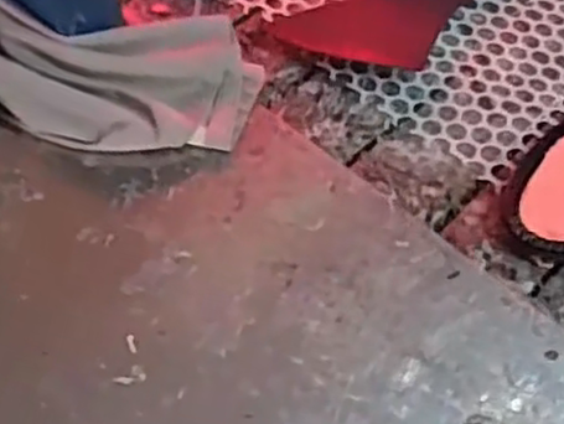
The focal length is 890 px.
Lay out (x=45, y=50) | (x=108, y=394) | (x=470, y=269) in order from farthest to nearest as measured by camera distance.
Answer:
1. (x=45, y=50)
2. (x=470, y=269)
3. (x=108, y=394)

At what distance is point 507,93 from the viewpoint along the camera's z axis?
558mm

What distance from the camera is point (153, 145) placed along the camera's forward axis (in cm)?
49.2

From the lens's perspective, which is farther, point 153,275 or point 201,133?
point 201,133

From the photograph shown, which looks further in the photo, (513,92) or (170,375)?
(513,92)

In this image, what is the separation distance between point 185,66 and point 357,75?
0.115 m

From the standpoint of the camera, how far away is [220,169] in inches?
19.24

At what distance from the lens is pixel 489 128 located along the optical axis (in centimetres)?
54.1

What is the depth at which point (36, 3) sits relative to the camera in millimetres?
484

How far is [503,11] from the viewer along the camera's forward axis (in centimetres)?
60.1

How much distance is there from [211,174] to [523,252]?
181mm

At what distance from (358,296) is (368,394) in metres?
0.051

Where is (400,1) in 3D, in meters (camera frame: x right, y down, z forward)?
(0.081, -0.144, 0.601)

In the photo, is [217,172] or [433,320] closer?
[433,320]

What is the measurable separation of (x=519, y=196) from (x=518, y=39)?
5.40 inches

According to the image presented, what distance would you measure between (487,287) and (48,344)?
8.55 inches

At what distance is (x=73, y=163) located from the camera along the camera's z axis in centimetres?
49.2

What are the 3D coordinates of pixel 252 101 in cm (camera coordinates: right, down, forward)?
(-1.7, -6.4, 51.5)

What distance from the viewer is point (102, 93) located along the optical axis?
502 millimetres

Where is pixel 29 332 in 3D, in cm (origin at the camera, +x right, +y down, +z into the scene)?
(-11.9, 5.7, 43.0)

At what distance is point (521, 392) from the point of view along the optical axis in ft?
1.379

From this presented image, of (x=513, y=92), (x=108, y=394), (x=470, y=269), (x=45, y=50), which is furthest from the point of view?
(x=513, y=92)

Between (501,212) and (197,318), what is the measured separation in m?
0.189
